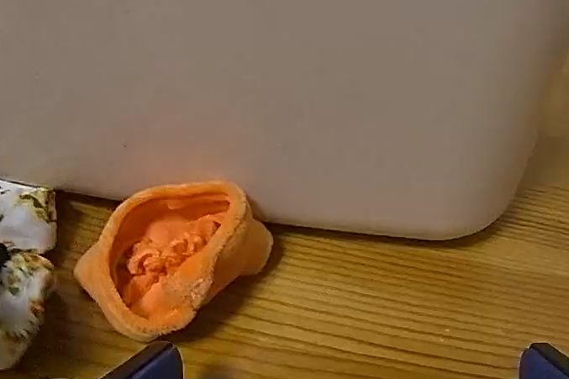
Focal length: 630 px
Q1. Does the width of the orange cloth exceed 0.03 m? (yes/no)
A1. yes

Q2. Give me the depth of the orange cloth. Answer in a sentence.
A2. The orange cloth appears at a camera distance of 0.187 m.

